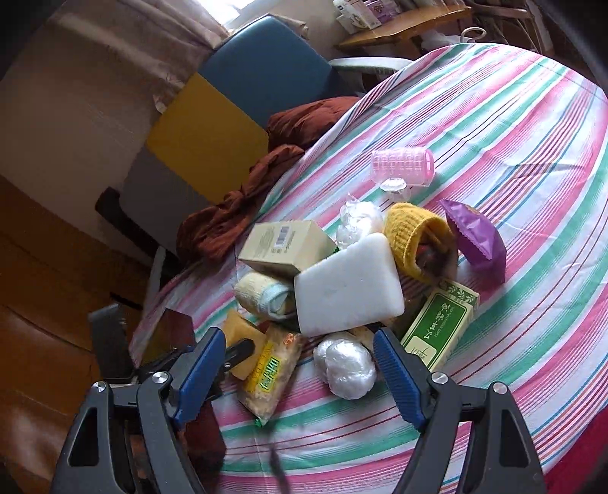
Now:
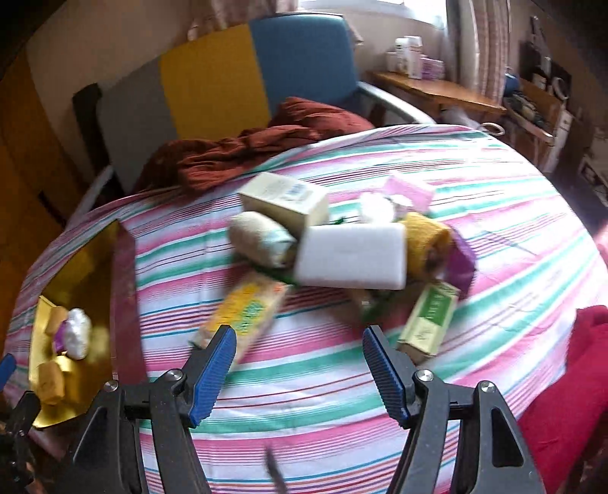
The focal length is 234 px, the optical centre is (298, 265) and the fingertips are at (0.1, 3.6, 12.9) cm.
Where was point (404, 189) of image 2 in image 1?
[394, 168]
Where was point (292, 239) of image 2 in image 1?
[289, 288]
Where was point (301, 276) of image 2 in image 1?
[302, 329]
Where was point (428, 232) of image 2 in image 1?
[410, 232]
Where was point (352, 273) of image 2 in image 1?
[342, 314]
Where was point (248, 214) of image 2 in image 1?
[246, 278]
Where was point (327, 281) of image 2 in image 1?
[323, 330]
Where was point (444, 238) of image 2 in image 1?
[437, 228]
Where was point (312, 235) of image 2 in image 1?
[300, 284]
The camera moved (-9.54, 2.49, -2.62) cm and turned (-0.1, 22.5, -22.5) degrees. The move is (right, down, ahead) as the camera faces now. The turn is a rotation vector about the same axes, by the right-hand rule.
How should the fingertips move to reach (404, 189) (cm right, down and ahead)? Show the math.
Match in image 1: (394, 168)
Lens distortion: large, but it has little effect on this depth
Corrected for the turn = (394, 168) rotated by (0.1, -22.5, 22.5) degrees = (326, 200)
Shift in x = 326 - 404 = -78 px
Pixels from centre = 326 - 298 = 28 px
Depth = (focal length * move right - pixels from centre * move ahead) / shift = (234 * (-9.54) - 28 * (-2.62)) / (-78) = (-2232.36 - (-73.36)) / (-78) = -2159 / (-78) = 27.7 cm
Right of the camera ~ 14.1 cm
Down from the camera ~ -10.1 cm
Offset = (right, down, depth) - fingertips = (14.1, -10.1, 27.7) - (0.1, 3.6, 12.9) = (14.0, -13.7, 14.8) cm
Between the fingers? no
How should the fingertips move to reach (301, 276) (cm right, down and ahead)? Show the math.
Match in image 1: (302, 329)
Lens distortion: small
Corrected for the turn = (302, 329) rotated by (0.1, -22.5, 22.5) degrees = (180, 312)
Shift in x = 180 - 301 = -121 px
Pixels from centre = 180 - 298 = -118 px
Depth = (focal length * move right - pixels from centre * move ahead) / shift = (234 * (-9.54) - (-118) * (-2.62)) / (-121) = (-2232.36 - 309.16) / (-121) = -2541.52 / (-121) = 21.0 cm
Right of the camera = (x - centre x) * depth / focal length = (301 - 298) * 21.0 / 234 = 0.3 cm
Down from the camera = (y - centre y) * depth / focal length = (276 - 265) * 21.0 / 234 = 1.0 cm
Offset = (right, down, depth) - fingertips = (0.3, 1.0, 21.0) - (0.1, 3.6, 12.9) = (0.2, -2.6, 8.1) cm
Between the fingers? no
